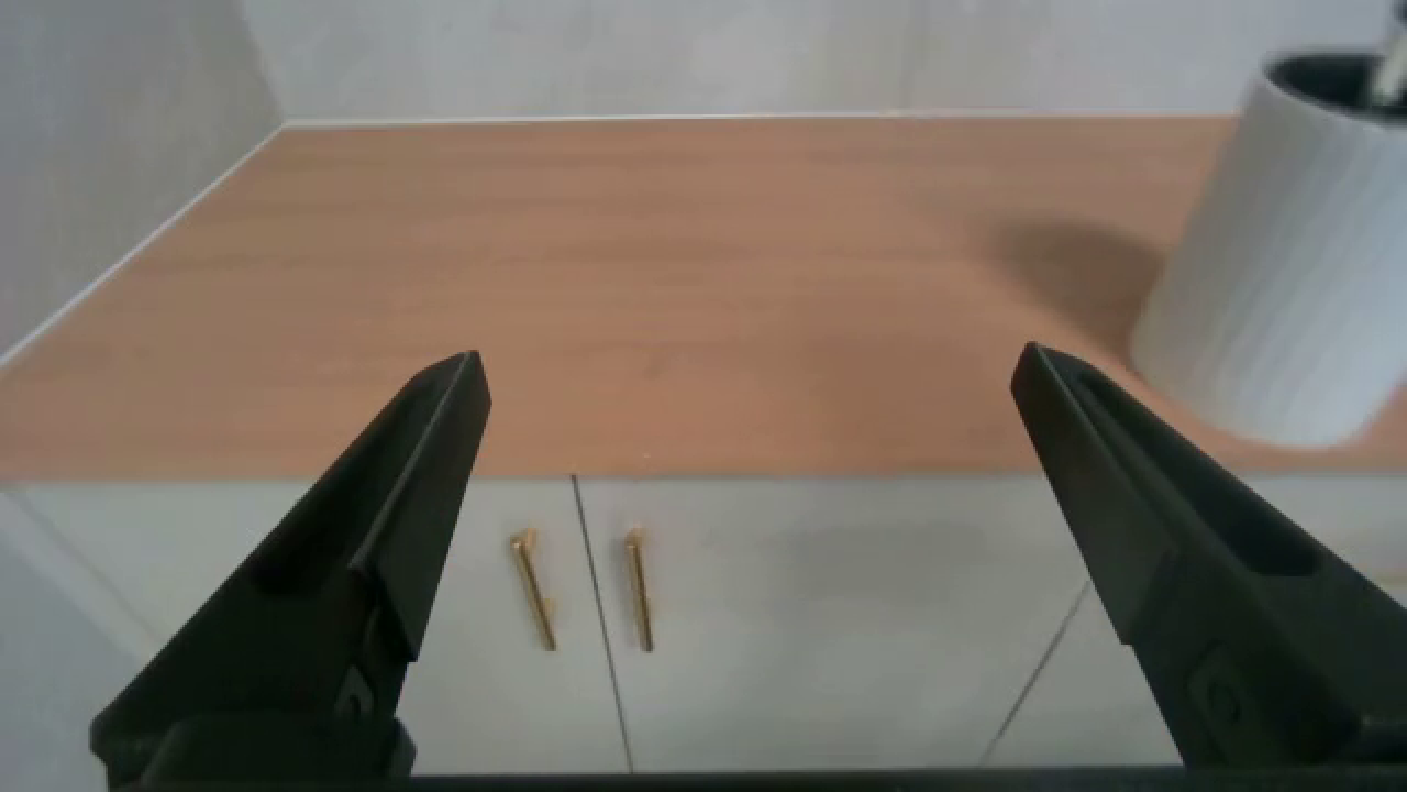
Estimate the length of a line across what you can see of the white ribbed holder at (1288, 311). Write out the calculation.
Physical span ≈ 19.7 cm
Edge pixels: (1229, 429), (1386, 117)
Span in the image = √((1386 - 1229)² + (429 - 117)²) = 349 px
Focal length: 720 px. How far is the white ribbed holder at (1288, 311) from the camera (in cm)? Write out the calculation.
Depth = focal length × physical span / span in the image = 720 × 19.7 / 349 = 40.6 cm
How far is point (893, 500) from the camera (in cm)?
48.4
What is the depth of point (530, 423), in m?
0.47
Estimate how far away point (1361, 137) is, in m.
0.35
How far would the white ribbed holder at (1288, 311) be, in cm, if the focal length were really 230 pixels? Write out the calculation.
Depth = focal length × physical span / span in the image = 230 × 19.7 / 349 = 13.0 cm
